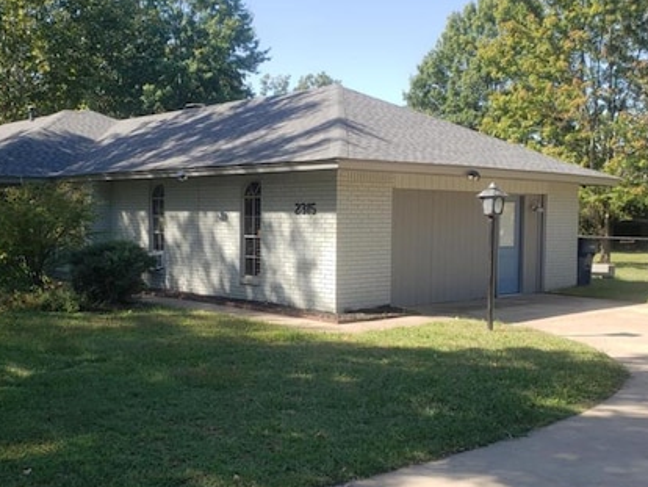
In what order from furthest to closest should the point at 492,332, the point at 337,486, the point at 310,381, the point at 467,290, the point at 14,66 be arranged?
the point at 14,66
the point at 467,290
the point at 492,332
the point at 310,381
the point at 337,486

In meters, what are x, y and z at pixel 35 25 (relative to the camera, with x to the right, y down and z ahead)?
(-11.94, -9.01, 30.76)

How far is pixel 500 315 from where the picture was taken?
13081mm

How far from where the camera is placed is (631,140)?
25338 mm

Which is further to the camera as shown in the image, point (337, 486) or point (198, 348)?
point (198, 348)

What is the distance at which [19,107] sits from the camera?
32.4 meters

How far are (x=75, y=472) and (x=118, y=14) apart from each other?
30754mm

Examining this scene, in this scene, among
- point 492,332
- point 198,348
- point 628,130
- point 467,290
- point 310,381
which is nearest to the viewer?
point 310,381

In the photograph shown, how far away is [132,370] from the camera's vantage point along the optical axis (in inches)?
305

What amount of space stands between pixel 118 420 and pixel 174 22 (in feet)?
113

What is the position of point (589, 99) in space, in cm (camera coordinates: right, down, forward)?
(881, -481, 2645)

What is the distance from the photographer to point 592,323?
12.4 meters

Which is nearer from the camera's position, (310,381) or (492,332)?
(310,381)

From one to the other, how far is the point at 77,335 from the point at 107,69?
26.3 m

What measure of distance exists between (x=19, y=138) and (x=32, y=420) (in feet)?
57.5

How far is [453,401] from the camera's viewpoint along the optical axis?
674 centimetres

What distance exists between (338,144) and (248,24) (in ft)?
94.5

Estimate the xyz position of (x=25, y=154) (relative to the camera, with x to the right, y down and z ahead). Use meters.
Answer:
(-7.98, -2.39, 19.86)

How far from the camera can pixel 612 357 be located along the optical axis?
9.32 m

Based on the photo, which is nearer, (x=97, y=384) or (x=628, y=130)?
(x=97, y=384)

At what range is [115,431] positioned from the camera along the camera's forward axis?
5612 millimetres

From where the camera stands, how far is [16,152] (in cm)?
1998

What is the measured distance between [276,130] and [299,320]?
4.30m
